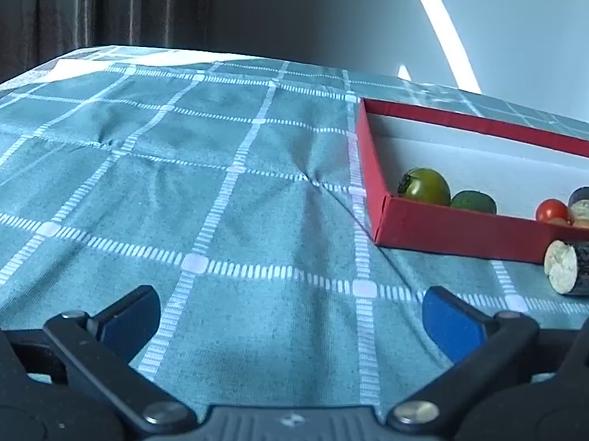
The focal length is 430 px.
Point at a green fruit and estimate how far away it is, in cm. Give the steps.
Location: (420, 184)
Edges: (400, 180), (449, 190)
Apparent size = sqrt((449 - 400)**2 + (190 - 180)**2) = 50 px
True size ~ 3.2 cm
Distance = focal length * true size / apparent size = 430 * 3.2 / 50 = 27.5 cm
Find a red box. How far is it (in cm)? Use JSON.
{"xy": [526, 166], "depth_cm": 38.1}
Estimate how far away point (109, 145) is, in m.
0.318
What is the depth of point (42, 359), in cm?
8.3
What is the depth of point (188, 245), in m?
0.226
